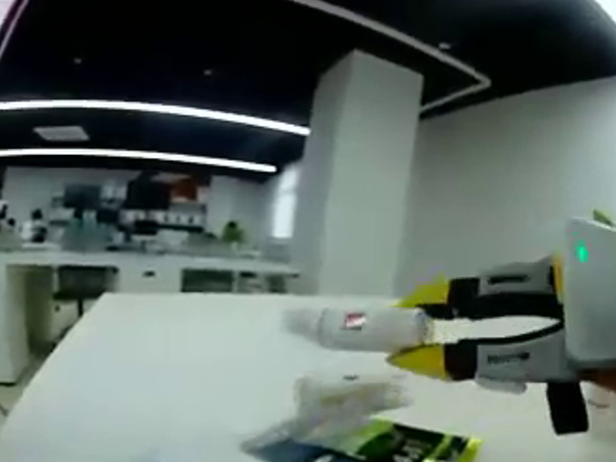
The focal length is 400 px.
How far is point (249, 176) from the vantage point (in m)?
6.090

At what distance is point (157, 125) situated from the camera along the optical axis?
5.334 metres

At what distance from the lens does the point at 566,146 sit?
2.539m

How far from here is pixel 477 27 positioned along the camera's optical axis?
2606mm

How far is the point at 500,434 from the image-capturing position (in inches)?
11.38

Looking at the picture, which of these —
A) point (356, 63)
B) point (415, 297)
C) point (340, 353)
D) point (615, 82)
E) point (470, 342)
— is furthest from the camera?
point (356, 63)

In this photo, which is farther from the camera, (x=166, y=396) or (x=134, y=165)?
(x=134, y=165)

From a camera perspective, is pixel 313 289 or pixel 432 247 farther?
pixel 432 247

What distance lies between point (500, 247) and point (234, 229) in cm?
358.1

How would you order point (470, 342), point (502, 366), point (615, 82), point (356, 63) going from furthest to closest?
1. point (356, 63)
2. point (615, 82)
3. point (470, 342)
4. point (502, 366)

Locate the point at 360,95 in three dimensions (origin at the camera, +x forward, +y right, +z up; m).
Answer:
(3.047, 0.354, 1.083)

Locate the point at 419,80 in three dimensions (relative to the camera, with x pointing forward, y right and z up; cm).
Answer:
(322.6, 86.5, 134.2)

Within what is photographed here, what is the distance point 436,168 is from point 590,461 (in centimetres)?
389.1

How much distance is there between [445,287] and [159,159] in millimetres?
6077

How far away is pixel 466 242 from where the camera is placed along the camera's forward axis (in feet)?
10.940

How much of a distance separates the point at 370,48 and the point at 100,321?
10.338 ft

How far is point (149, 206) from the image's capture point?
5031mm

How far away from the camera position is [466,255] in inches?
130.24

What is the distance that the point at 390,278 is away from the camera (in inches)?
122.71

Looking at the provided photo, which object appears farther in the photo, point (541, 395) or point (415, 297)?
point (541, 395)

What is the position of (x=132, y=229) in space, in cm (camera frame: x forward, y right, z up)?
(495.4, -234.8, 13.5)

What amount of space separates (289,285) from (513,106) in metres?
2.492

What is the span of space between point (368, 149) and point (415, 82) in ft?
2.602
